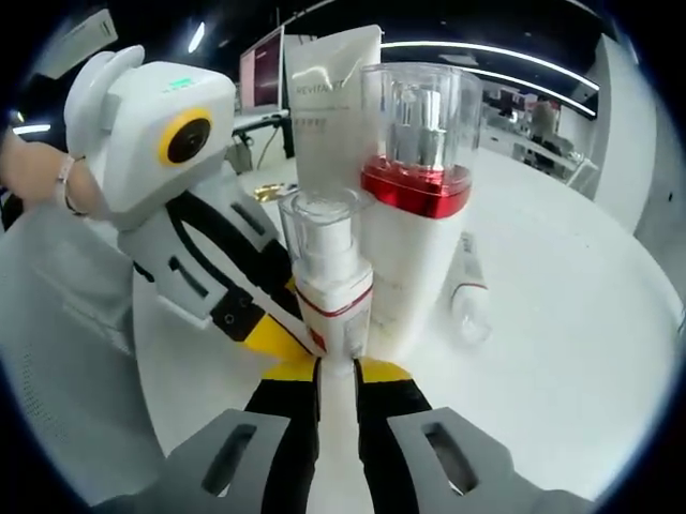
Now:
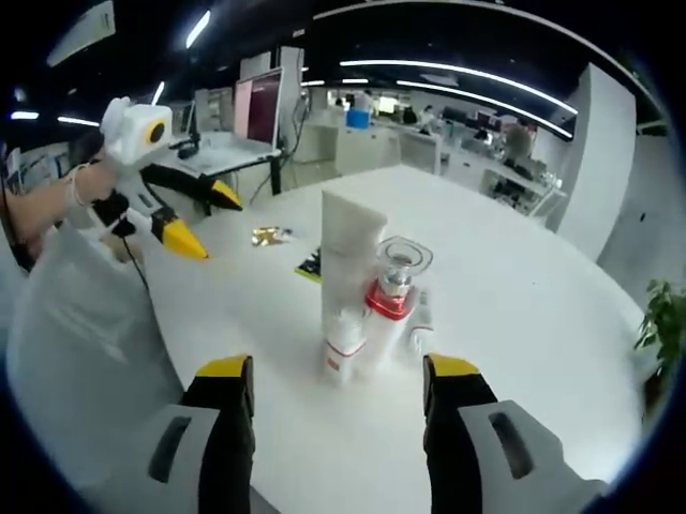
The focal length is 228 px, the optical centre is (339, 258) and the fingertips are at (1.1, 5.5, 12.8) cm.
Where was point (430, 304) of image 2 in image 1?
[476, 252]
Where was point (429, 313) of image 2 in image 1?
[477, 264]
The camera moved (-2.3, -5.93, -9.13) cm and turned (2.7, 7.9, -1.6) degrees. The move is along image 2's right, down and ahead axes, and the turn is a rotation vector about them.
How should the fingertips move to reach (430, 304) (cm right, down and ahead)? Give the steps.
Match in image 1: (476, 252)
Lens distortion: too large to triangulate
Depth ≈ 30.1 cm
Right of the camera ≈ 12.9 cm
Down from the camera ≈ 6.6 cm
From the fingertips = (right, down, depth) - fingertips = (12.9, 6.6, 30.1) - (1.1, 5.5, 12.8) = (11.8, 1.1, 17.3) cm
Between the fingers? no
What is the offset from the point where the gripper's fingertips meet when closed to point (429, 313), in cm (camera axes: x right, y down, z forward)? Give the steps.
Match in image 1: (477, 264)
Lens distortion: too large to triangulate
Depth ≈ 28.7 cm
Right of the camera ≈ 12.3 cm
Down from the camera ≈ 7.5 cm
From the fingertips = (right, down, depth) - fingertips = (12.3, 7.5, 28.7) - (1.1, 5.5, 12.8) = (11.2, 2.0, 15.9) cm
Between the fingers? no
